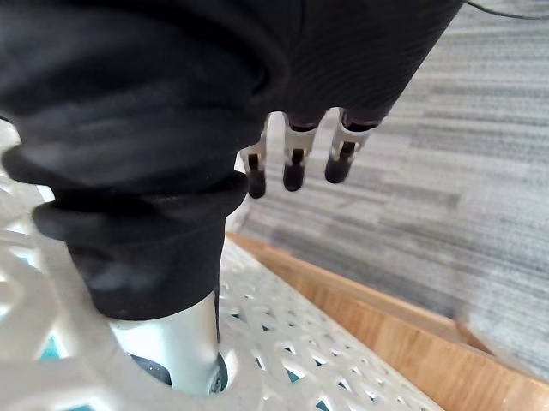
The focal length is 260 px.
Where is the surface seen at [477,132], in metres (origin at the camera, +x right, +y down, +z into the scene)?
(0.356, -0.142, 0.448)

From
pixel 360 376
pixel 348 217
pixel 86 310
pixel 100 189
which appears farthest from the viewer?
pixel 348 217

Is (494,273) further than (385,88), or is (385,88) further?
(494,273)

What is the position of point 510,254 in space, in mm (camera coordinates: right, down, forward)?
(364, 60, 393)

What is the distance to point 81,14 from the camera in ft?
0.104

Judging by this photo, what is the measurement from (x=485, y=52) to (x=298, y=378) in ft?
2.083

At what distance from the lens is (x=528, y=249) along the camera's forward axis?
383 mm

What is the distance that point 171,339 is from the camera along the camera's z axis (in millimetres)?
65

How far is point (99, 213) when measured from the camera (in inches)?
1.92

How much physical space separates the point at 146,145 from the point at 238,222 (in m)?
0.654

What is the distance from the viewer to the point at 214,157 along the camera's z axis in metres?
0.052

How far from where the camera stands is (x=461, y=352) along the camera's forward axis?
12.0 centimetres

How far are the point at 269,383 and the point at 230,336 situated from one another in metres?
0.020

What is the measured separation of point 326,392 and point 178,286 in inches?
2.71

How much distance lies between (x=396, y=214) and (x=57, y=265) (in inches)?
19.99

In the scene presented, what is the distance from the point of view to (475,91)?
0.461 metres

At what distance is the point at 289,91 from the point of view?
0.267ft

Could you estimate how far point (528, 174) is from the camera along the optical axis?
1.314 ft

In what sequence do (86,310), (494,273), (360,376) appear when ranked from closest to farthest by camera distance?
(86,310) < (360,376) < (494,273)

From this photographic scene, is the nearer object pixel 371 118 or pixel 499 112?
pixel 371 118

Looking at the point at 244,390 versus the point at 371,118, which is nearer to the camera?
the point at 244,390

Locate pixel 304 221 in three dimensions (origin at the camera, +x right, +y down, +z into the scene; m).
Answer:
(0.080, 0.014, 0.589)

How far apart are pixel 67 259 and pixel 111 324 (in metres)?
0.048
